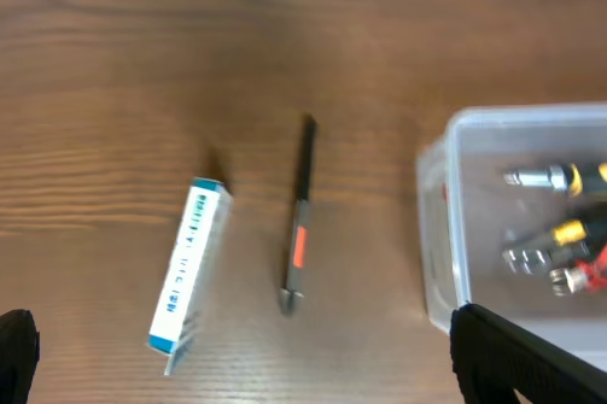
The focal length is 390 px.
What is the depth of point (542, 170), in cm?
37.2
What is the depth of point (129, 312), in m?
0.37
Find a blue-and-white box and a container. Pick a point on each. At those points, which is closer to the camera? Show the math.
Blue-and-white box: at (209, 200), depth ~ 30.9 cm
Container: at (479, 212), depth ~ 37.9 cm
Depths: 30.9 < 37.9
Answer: blue-and-white box
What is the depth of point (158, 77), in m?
0.41
